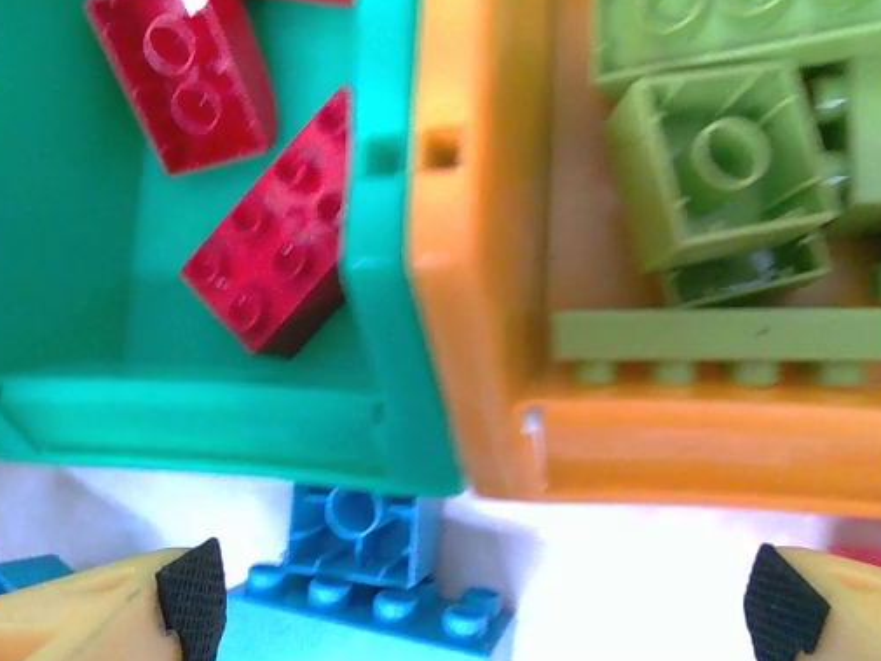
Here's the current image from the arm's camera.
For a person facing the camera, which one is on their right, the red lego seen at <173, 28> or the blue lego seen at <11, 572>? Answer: the blue lego
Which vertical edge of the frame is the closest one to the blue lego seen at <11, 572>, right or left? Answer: left
